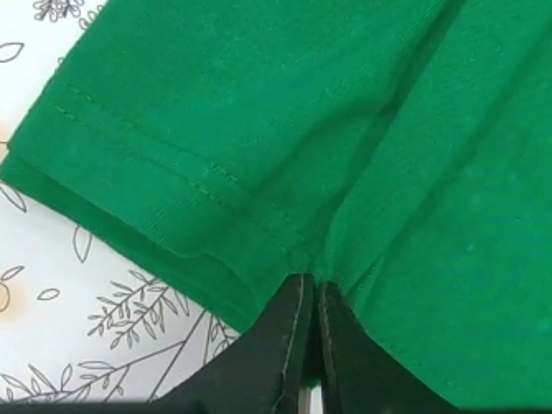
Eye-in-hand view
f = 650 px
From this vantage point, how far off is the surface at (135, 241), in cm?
Approx. 16.6 cm

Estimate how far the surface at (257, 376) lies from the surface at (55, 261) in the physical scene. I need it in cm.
Approx. 10.3 cm

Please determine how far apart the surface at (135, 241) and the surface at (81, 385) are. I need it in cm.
Approx. 4.5 cm

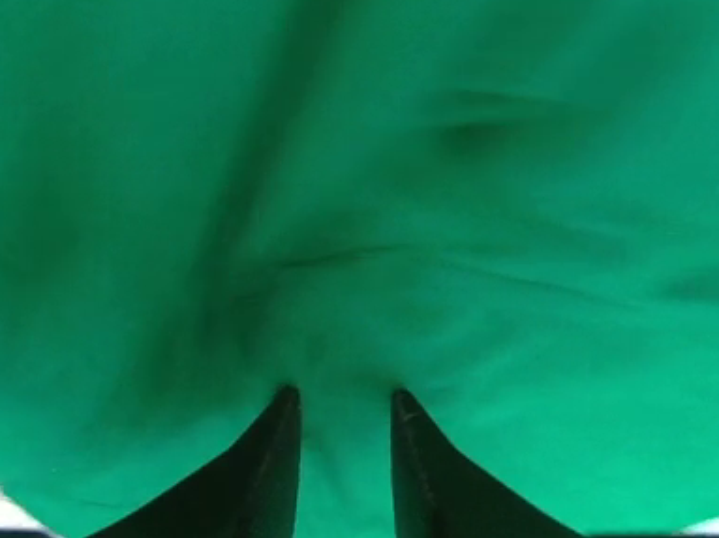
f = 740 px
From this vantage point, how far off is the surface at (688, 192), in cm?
Approx. 12.0 cm

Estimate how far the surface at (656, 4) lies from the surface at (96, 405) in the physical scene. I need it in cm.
Approx. 11.6 cm

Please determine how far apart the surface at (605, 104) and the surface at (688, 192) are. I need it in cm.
Approx. 2.2 cm

